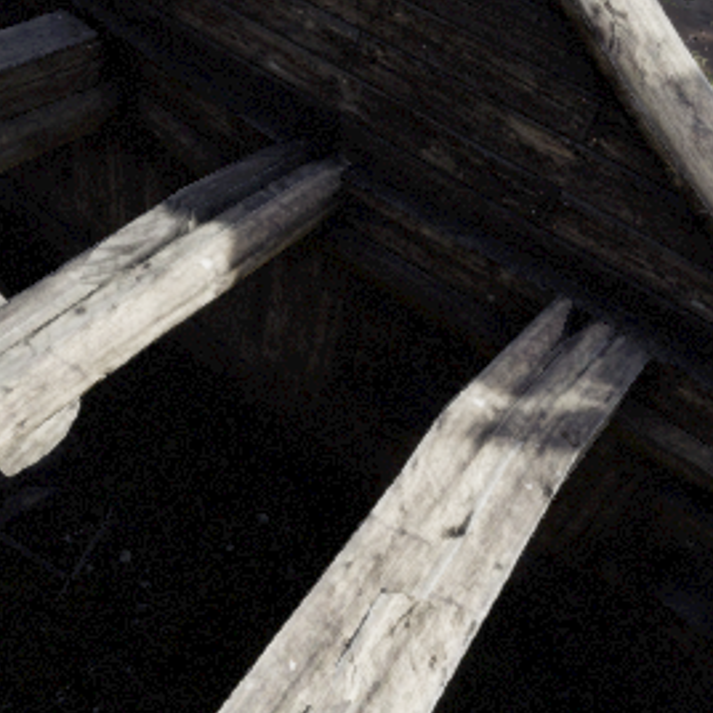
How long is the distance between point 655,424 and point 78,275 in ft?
11.0

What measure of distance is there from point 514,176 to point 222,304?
136 inches

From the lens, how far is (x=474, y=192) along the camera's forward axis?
507 centimetres

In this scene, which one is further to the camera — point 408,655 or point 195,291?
point 195,291

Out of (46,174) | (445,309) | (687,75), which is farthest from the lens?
(46,174)

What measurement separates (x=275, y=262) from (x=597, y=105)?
3.01 meters

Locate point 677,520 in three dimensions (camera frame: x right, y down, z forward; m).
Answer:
(2.02, 0.98, 5.61)

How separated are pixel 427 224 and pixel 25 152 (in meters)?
2.93

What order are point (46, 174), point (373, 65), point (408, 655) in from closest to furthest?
point (408, 655) → point (373, 65) → point (46, 174)

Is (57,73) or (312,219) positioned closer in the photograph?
(312,219)

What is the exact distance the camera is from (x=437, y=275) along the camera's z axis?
5.46 m

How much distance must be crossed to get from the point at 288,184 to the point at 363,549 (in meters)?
2.39

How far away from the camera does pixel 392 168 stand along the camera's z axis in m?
5.32

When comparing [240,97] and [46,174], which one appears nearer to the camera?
[240,97]

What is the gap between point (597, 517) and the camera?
20.8ft

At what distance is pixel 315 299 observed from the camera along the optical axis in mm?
6618

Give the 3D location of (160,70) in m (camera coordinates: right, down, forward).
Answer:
(-1.38, -2.05, 5.77)

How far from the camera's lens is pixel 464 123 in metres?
4.85

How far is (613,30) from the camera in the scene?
3.94 meters

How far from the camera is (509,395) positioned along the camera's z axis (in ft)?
14.3

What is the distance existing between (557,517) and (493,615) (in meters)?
1.61

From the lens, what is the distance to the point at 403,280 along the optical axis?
560 cm

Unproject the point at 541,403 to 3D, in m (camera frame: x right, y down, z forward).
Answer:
(0.93, 0.20, 4.35)
